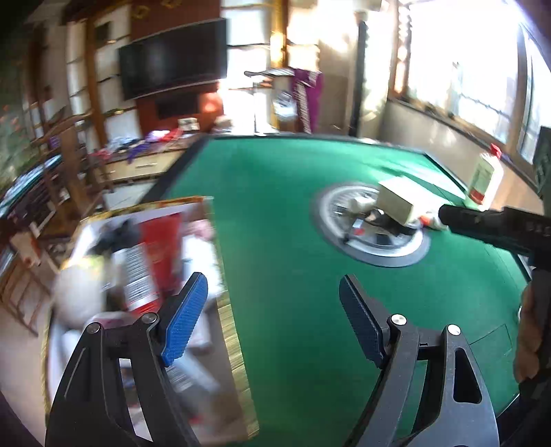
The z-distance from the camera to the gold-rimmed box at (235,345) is 15.5 cm.
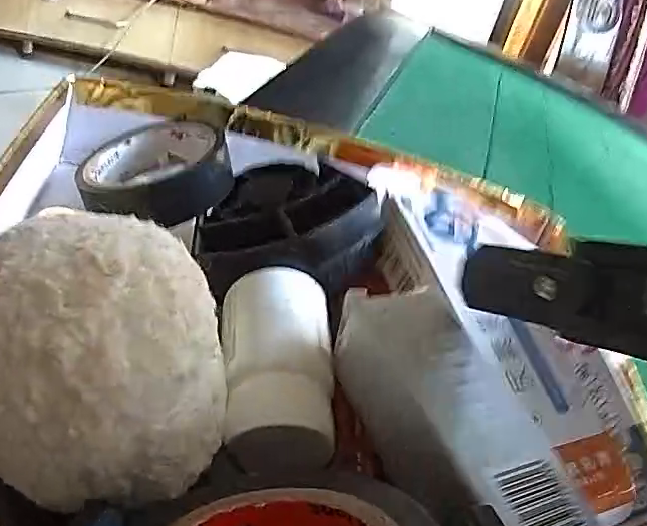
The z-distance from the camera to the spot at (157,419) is 10.3 cm.
